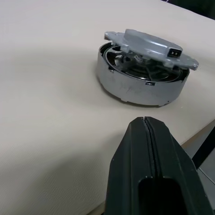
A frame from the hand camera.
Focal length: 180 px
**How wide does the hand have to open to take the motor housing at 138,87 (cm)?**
around 8.0 centimetres

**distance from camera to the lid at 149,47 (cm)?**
around 15.0 centimetres

